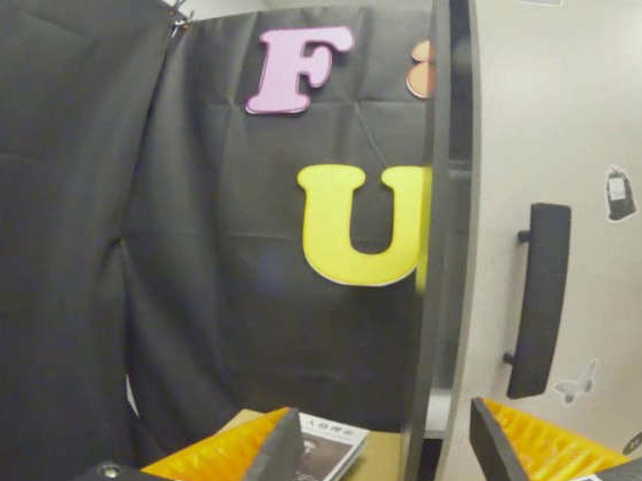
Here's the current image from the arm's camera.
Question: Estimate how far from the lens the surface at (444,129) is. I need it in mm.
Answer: The camera is 345 mm from the surface at (444,129).

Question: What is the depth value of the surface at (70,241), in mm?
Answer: I'd estimate 852 mm.

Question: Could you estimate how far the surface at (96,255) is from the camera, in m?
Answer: Its depth is about 0.937 m.

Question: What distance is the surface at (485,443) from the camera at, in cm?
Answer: Somewhere near 10.9 cm.

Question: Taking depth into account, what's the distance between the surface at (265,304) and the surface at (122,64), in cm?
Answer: Estimated: 102.6 cm.

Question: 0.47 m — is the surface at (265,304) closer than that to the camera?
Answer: no

